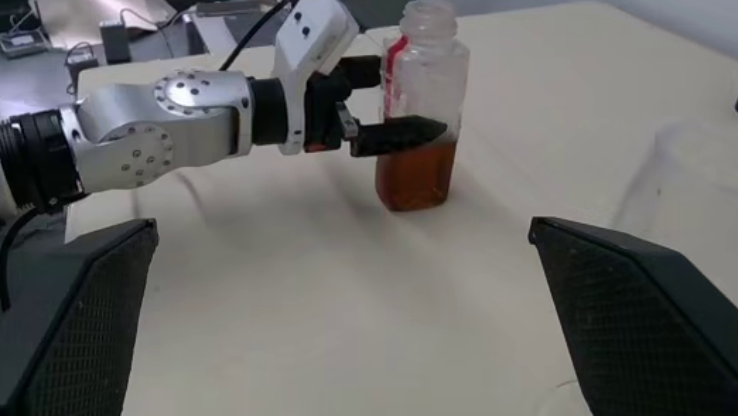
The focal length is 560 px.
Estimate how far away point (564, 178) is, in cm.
45.8
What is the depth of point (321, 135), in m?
0.386
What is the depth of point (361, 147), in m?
0.387
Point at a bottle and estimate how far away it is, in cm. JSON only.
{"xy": [426, 71], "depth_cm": 37.3}
